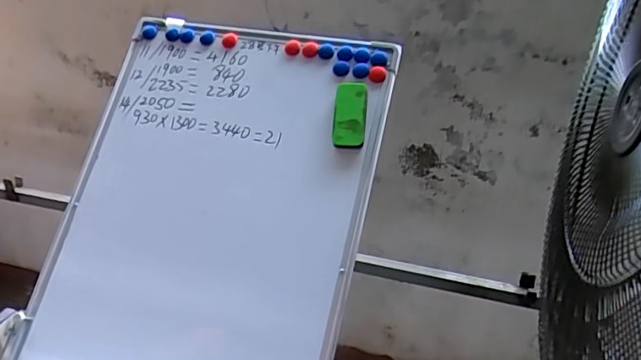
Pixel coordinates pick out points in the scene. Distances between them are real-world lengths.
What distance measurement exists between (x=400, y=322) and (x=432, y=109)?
2.394 feet

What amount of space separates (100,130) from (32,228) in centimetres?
116.5

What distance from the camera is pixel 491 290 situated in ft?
2.839

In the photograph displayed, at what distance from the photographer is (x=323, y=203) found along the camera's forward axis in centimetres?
80.7

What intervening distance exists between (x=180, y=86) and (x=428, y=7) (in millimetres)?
664

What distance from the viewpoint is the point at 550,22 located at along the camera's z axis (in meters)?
1.205

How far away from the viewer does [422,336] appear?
1.670 meters

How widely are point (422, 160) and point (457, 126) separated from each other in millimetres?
136

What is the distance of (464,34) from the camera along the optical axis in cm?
126.7

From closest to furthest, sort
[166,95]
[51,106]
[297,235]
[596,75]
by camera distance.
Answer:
[596,75], [297,235], [166,95], [51,106]

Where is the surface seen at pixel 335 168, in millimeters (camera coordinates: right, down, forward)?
(24, -19, 812)

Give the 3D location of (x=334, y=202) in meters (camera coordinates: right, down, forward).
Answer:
(0.021, 0.034, 0.802)

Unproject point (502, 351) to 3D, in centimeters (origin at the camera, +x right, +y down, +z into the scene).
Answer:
(56.5, 53.0, 159.0)

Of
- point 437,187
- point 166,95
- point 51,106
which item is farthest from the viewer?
point 51,106

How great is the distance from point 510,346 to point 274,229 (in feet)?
3.513

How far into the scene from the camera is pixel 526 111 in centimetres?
130.8

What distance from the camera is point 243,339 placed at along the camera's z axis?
858mm

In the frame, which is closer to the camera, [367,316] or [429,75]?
[429,75]

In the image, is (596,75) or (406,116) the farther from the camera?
(406,116)

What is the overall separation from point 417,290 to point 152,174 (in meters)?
0.960

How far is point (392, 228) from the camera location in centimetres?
151.3

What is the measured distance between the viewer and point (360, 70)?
857 mm

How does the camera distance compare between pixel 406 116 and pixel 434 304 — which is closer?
pixel 406 116
